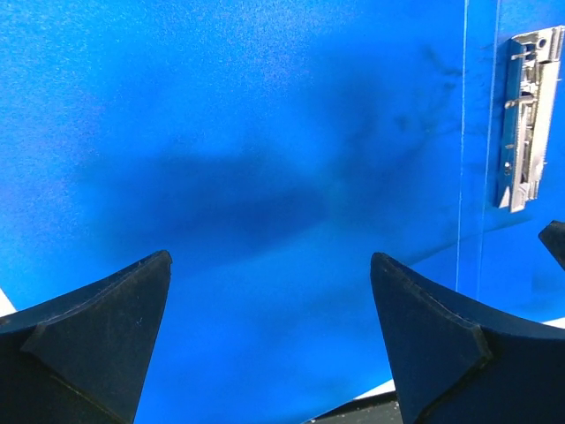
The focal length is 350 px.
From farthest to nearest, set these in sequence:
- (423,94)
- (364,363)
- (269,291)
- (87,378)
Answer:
(364,363) > (269,291) > (423,94) > (87,378)

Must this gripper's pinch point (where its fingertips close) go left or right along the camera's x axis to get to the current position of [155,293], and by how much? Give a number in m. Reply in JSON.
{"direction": "left", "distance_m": 0.043}

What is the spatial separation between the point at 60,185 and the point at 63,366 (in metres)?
0.102

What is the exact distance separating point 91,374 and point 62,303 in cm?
2.0

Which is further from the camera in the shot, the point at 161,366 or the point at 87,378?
the point at 161,366

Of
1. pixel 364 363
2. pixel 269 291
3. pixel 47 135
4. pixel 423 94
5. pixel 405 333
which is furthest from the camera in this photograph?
pixel 364 363

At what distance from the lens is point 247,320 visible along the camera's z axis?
0.207 meters

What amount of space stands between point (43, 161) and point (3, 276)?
6.2 centimetres

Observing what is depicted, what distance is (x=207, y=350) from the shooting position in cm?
20.9

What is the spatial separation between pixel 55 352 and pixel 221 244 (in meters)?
0.111

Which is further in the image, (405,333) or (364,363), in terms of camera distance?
(364,363)

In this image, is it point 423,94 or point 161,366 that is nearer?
point 423,94

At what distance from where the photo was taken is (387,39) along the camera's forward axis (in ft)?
0.534

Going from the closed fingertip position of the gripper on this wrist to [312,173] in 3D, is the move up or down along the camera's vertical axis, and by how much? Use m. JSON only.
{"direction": "up", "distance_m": 0.041}

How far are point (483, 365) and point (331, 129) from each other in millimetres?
131

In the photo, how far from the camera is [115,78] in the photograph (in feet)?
0.463

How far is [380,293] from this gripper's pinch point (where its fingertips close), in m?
0.048

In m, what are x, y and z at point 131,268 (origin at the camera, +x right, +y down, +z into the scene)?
(-0.054, 0.018, 0.121)

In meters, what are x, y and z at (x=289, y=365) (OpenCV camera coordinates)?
(0.002, 0.100, 0.231)

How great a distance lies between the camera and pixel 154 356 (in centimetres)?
20.1

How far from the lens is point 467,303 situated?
0.089 meters

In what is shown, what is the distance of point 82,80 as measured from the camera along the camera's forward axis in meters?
0.139

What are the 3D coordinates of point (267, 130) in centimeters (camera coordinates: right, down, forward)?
(-0.8, -4.1, 16.6)

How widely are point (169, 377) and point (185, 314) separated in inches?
1.88

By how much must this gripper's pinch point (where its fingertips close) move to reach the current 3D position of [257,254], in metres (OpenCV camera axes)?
(-0.009, 0.002, 0.042)

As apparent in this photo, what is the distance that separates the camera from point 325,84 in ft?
0.537

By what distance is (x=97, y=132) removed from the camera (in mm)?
147
